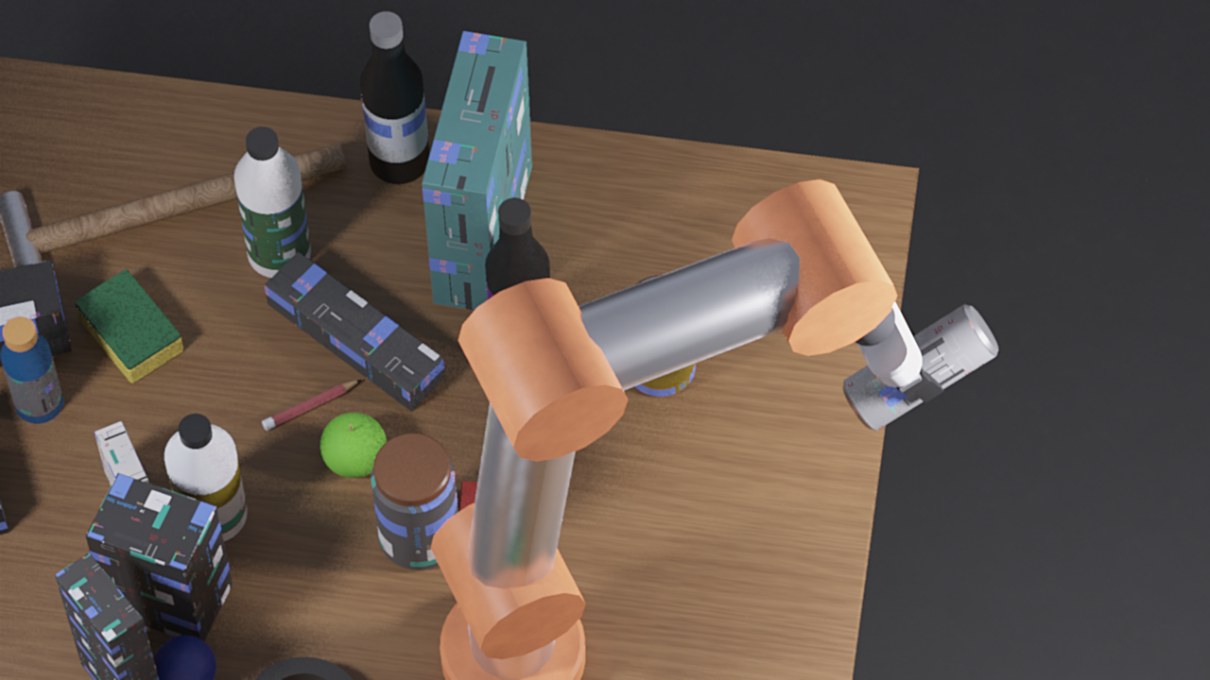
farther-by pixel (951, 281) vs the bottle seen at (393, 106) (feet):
2.7
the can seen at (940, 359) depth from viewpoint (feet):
11.1
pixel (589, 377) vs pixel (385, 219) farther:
pixel (385, 219)
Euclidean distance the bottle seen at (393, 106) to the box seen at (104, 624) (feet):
2.0
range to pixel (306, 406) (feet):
12.0
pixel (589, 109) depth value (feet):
15.1
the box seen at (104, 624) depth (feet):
11.0
